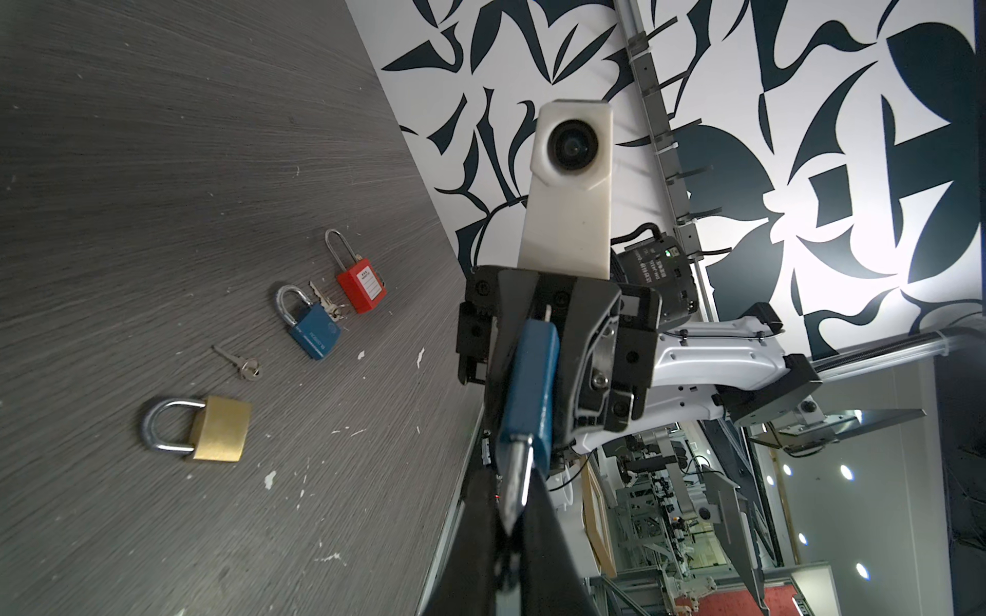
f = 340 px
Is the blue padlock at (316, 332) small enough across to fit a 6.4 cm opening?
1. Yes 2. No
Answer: 1
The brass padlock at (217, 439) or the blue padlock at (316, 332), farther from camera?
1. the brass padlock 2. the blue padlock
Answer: 2
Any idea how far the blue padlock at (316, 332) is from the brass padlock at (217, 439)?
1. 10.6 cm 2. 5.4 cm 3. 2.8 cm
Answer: 1
